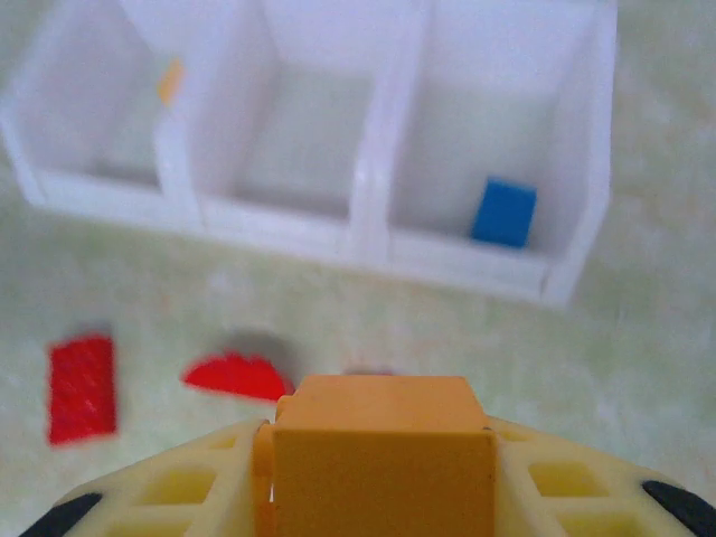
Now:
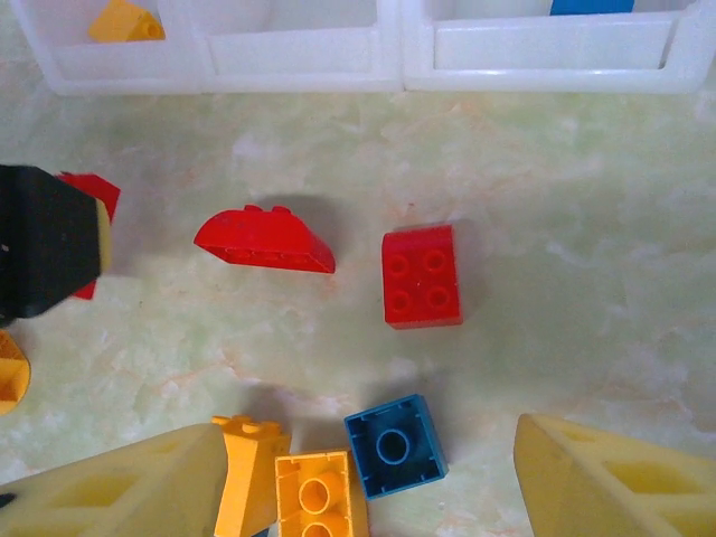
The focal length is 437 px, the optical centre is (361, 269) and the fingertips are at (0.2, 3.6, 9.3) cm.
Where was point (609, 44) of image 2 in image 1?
[508, 270]
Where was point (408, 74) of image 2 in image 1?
[368, 261]
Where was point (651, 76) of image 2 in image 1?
[535, 295]
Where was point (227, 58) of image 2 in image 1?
[216, 218]
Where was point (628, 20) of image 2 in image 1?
[522, 259]
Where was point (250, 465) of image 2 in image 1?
out of view
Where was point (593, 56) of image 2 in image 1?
[498, 275]
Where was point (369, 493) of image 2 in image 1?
out of view
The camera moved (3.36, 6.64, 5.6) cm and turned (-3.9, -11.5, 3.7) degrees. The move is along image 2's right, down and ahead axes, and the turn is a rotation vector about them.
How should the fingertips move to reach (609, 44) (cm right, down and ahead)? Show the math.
In image 1: (508, 270)
Lens distortion: small
With the camera's turn undone = (508, 270) rotated by (3.9, 11.5, -3.7) degrees = (614, 225)
Parallax in y = 225 - 44 = 181 px
Pixels from centre = 225 - 269 = -44 px
Depth = (focal length × move down - pixels from centre × move ahead) / parallax = (437 × 6.64 - (-44) × 5.6) / 181 = (2901.68 - (-246.4)) / 181 = 3148.08 / 181 = 17.4 cm
Right of the camera ≈ 10.0 cm
Down from the camera ≈ -9.1 cm
Offset = (right, down, depth) - fingertips = (10.0, -9.1, 17.4) - (0.2, 3.6, 9.3) = (9.8, -12.7, 8.1) cm
Is that point where the fingertips would close? no
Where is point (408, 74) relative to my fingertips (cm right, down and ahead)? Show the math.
In image 1: (368, 261)
Lens distortion: small
With the camera's turn undone = (368, 261) rotated by (3.9, 11.5, -3.7) degrees = (456, 227)
Parallax in y = 227 - 74 = 153 px
Pixels from centre = 227 - 269 = -42 px
Depth = (focal length × move down - pixels from centre × move ahead) / parallax = (437 × 6.64 - (-42) × 5.6) / 153 = (2901.68 - (-235.2)) / 153 = 3136.88 / 153 = 20.5 cm
Right of the camera = (x - centre x) × depth / focal length = (408 - 361) × 20.5 / 437 = 2.2 cm
Down from the camera = (y - centre y) × depth / focal length = (74 - 269) × 20.5 / 437 = -9.1 cm
Offset = (right, down, depth) - fingertips = (2.2, -9.1, 20.5) - (0.2, 3.6, 9.3) = (2.0, -12.7, 11.2) cm
Is that point where the fingertips would close? no
